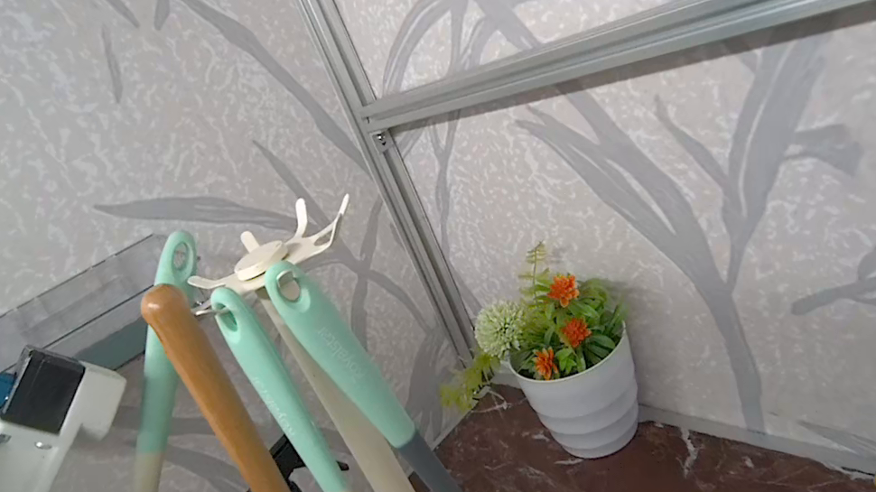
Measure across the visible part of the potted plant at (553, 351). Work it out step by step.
Actual size ≈ 18.0 cm
Endpoints: (478, 317), (637, 390)
Apparent size = √((637 − 478)² + (390 − 317)²) = 175 px
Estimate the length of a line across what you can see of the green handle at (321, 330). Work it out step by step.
Actual size ≈ 11.0 cm
Endpoints: (272, 266), (408, 442)
Apparent size = √((408 − 272)² + (442 − 266)²) = 222 px
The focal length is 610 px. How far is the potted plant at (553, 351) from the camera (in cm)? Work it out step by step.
Depth = focal length × actual size / apparent size = 610 × 18.0 / 175 = 62.7 cm
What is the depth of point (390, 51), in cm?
73.3
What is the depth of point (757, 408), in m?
0.613
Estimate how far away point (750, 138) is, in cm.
49.0
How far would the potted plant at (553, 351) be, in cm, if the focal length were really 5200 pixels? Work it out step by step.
Depth = focal length × actual size / apparent size = 5200 × 18.0 / 175 = 534.9 cm
